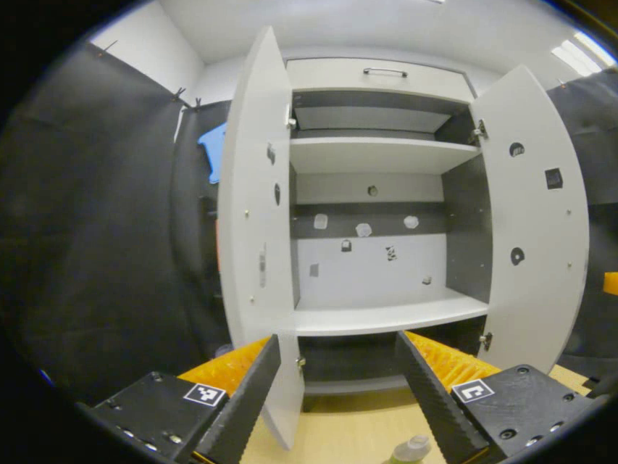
> How far apart are pixel [215, 309] and pixel [286, 246] in real space, point to point in meters?
approximately 0.729 meters
> Distance of pixel [239, 343] from the lens in meters?
approximately 0.183 meters
> Give me the difference in range between pixel [353, 216] and pixel [361, 364], the first being farther. [meters]
approximately 0.153 meters
> Find the distance between pixel [215, 309] and the camera. [meters]
approximately 0.912 meters
> Ranking pixel [286, 246] and pixel [179, 196] by distance from the camera, which comes out farther?
pixel [179, 196]
> Along the viewing direction, how far away is pixel [337, 150] in meters?
approximately 0.500 meters
> From pixel [353, 216], how far is pixel [337, 150] in meters?
approximately 0.254 meters
